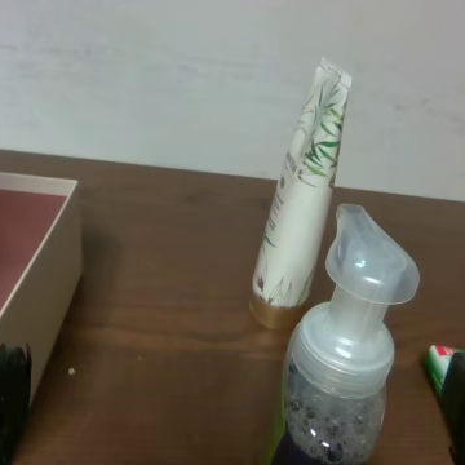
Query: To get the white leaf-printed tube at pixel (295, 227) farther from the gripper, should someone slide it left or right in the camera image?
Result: Right.
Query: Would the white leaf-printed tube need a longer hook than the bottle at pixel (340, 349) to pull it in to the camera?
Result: Yes.
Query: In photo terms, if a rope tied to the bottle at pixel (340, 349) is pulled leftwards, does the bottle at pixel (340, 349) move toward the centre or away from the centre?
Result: Toward the centre.
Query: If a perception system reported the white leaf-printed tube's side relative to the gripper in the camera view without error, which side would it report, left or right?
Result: Right.
